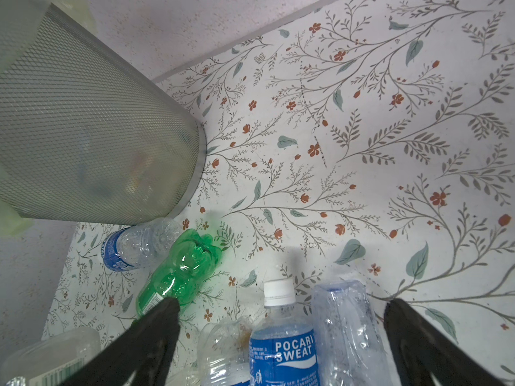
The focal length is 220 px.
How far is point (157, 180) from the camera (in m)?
0.317
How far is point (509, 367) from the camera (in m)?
0.160
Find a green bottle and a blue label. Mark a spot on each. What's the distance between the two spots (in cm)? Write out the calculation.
Green bottle: at (179, 276), depth ≈ 27.7 cm
Blue label: at (282, 359), depth ≈ 17.7 cm
Offset in the image plane ≈ 13.5 cm
Depth offset = 27.7 − 17.7 = 10.0 cm
Straight-line distance = √(offset in the image plane² + depth offset²) = √(13.5² + 10.0²) = 16.8 cm
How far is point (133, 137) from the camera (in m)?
0.276
